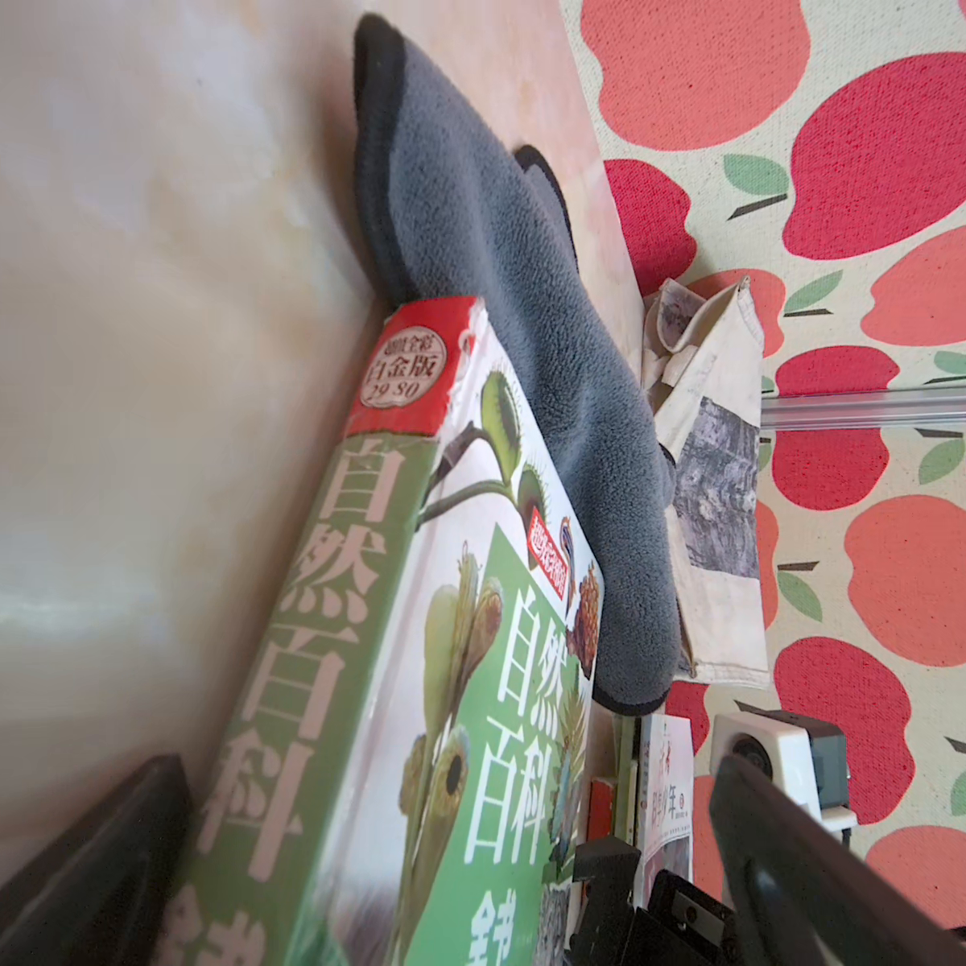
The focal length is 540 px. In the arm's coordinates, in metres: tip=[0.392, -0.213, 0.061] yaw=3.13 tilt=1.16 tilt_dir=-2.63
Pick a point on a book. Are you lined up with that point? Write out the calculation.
Book: pixel (387, 827)
Where the gripper would land if lowered straight down: (402, 765)
Offset right in the picture ~ -0.005 m
Offset up in the picture ~ -0.008 m
Picture right, in the arm's axes = (cos(yaw), sin(yaw)) = (cos(3.13), sin(3.13)) = (-1.000, 0.012)
Picture up, in the arm's axes = (-sin(yaw), cos(yaw)) = (-0.012, -1.000)
Move = offset right * picture right + offset up * picture up = -0.005 * (-1.000, 0.012) + (-0.008) * (-0.012, -1.000) = (0.005, 0.008) m
Target = tip + move = (0.392, -0.213) + (0.005, 0.008) = (0.397, -0.205) m
Length of the move = sqrt(0.005**2 + 0.008**2) = 0.009 m
Lined up (within 0.02 m)? 0.009 < 0.02, so yes
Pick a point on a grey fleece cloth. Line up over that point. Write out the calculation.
Grey fleece cloth: pixel (462, 212)
Where the gripper would land if lowered straight down: (402, 765)
Offset right in the picture ~ 0.040 m
Offset up in the picture ~ 0.114 m
Picture right, in the arm's axes = (cos(yaw), sin(yaw)) = (cos(3.13), sin(3.13)) = (-1.000, 0.012)
Picture up, in the arm's axes = (-sin(yaw), cos(yaw)) = (-0.012, -1.000)
Move = offset right * picture right + offset up * picture up = 0.040 * (-1.000, 0.012) + 0.114 * (-0.012, -1.000) = (-0.041, -0.114) m
Target = tip + move = (0.392, -0.213) + (-0.041, -0.114) = (0.351, -0.327) m
Length of the move = sqrt((-0.041)**2 + (-0.114)**2) = 0.121 m
Lined up before moving (within 0.02 m)? 0.121 >= 0.02, so no
